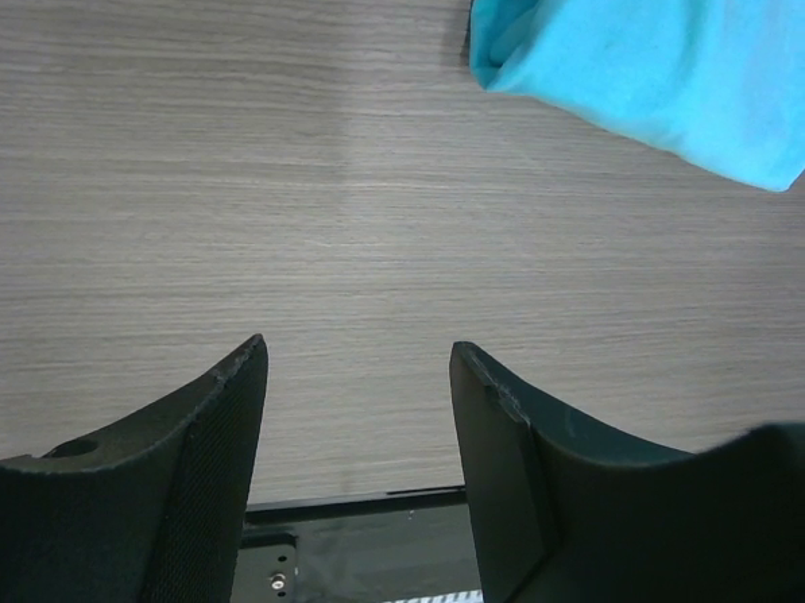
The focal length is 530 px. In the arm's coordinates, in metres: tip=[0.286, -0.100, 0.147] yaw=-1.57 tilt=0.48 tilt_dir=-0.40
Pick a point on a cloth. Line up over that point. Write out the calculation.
Cloth: at (672, 50)
Going straight down, the gripper lands at: (312, 208)
Gap right in the image ≈ 0.152 m
Gap up in the image ≈ 0.074 m
Image right, in the arm's axes = (cos(yaw), sin(yaw)) = (cos(-1.57), sin(-1.57)) = (0.001, -1.000)
Image up, in the arm's axes = (-sin(yaw), cos(yaw)) = (1.000, 0.001)
Move = gap right × image right + gap up × image up = 0.152 × (0.001, -1.000) + 0.074 × (1.000, 0.001) = (0.074, -0.152) m
Goal = tip + move = (0.286, -0.100) + (0.074, -0.152) = (0.360, -0.252) m
Length of the move = √(0.074² + (-0.152)²) = 0.169 m
Lined up already (within 0.02 m)? 0.169 ≥ 0.02, so no
